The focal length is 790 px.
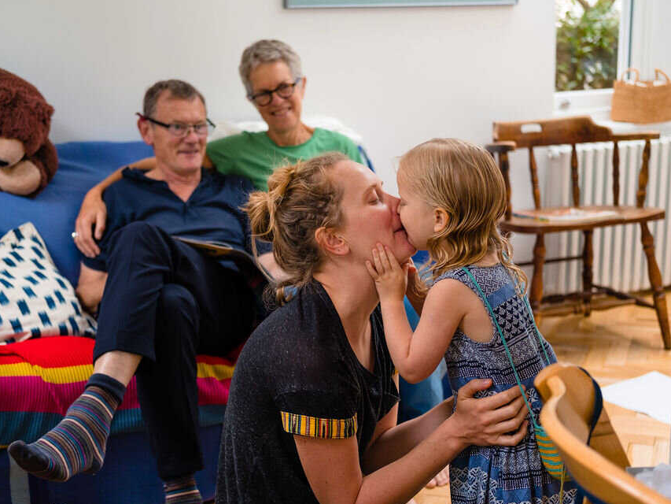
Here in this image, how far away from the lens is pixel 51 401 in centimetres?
201

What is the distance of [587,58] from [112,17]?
243cm

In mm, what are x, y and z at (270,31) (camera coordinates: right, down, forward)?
(-263, -899, 3224)

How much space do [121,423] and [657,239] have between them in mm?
2824

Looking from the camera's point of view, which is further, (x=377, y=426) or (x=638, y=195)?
(x=638, y=195)

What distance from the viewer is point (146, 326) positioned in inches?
80.1

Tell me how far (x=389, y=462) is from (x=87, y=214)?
158cm

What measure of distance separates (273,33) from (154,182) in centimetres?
94

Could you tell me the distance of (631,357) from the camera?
319 centimetres

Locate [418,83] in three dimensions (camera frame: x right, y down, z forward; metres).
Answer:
(0.37, -0.75, 3.49)

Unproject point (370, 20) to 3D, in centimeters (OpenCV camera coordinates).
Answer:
(15, -99, 335)

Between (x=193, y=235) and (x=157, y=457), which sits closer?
(x=157, y=457)

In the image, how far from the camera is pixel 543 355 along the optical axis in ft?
4.49

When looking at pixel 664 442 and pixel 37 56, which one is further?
pixel 37 56

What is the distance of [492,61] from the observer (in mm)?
3563

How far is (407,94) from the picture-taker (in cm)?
348

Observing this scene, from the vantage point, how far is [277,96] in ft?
9.00

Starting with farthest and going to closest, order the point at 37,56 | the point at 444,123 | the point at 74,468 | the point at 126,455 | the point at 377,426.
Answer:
the point at 444,123
the point at 37,56
the point at 126,455
the point at 74,468
the point at 377,426

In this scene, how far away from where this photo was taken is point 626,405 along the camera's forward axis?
2751 mm

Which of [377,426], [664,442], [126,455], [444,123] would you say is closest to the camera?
[377,426]

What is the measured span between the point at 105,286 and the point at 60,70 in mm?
1253

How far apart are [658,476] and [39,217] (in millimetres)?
2120

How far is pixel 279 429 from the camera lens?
1167mm
